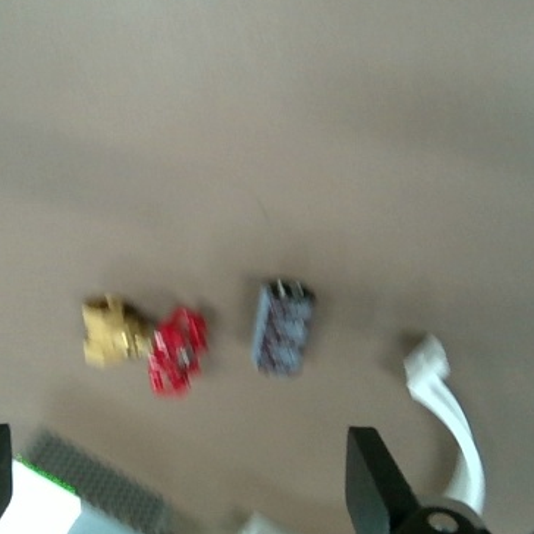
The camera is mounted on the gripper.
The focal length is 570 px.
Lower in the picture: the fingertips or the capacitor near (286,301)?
The fingertips are lower in the picture.
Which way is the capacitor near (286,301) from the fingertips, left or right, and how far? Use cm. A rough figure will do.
Estimate: 5 cm right.
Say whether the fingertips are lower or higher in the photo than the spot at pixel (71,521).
In the photo, the fingertips appear higher than the spot at pixel (71,521).
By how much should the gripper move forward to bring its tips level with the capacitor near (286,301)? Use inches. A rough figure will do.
6 in.
